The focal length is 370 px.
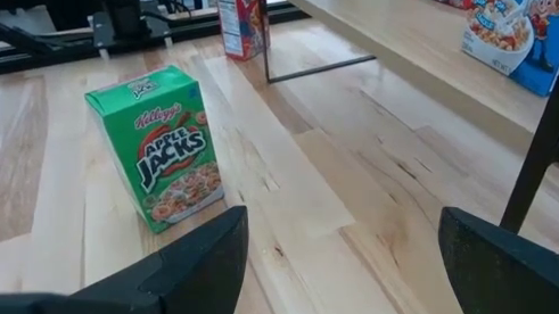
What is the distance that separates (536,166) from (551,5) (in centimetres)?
7.8

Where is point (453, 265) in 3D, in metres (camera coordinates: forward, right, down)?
(0.092, 0.045, 0.028)

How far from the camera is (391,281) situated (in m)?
0.270

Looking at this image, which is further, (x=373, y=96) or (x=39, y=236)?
(x=373, y=96)

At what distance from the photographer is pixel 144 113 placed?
0.887 ft

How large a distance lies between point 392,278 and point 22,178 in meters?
0.387

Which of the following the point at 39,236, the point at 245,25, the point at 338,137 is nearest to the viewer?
the point at 39,236

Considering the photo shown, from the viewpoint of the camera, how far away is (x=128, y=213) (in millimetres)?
353

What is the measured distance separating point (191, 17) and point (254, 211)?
0.549m

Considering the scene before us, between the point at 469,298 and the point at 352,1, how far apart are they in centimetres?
30.8

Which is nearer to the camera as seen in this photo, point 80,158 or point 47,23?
point 80,158

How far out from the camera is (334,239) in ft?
1.007

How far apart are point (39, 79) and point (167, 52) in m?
0.199

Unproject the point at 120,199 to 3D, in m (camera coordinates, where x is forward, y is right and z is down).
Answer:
(0.370, -0.153, 0.041)

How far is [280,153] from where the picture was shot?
16.08 inches

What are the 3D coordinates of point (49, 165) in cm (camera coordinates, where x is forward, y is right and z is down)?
(42.3, -25.1, 0.9)

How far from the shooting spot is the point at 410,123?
1.422 feet

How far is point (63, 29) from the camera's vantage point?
98.9 centimetres

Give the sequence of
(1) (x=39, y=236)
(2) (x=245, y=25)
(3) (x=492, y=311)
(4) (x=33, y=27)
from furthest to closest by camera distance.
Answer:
(4) (x=33, y=27)
(2) (x=245, y=25)
(1) (x=39, y=236)
(3) (x=492, y=311)

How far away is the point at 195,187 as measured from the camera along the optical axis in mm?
330

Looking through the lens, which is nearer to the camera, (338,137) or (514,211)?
(514,211)

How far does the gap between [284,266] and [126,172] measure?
0.139 metres

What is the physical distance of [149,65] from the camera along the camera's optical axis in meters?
0.624
